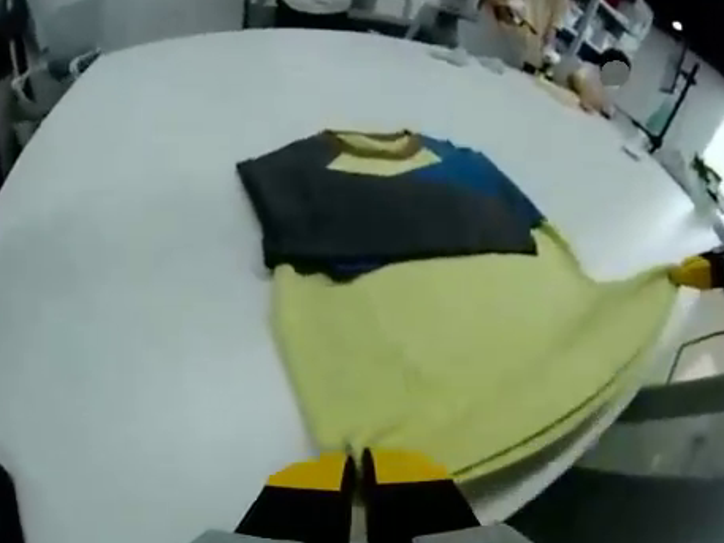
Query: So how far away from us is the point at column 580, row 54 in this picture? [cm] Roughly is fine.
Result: Looks like 244 cm.
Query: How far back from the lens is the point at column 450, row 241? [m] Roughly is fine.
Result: I'd estimate 0.31 m.
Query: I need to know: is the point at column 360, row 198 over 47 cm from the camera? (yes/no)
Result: no
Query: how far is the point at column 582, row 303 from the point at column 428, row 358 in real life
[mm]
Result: About 211 mm.
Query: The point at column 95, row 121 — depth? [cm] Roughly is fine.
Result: Its depth is about 37 cm.
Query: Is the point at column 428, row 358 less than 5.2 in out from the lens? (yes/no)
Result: no
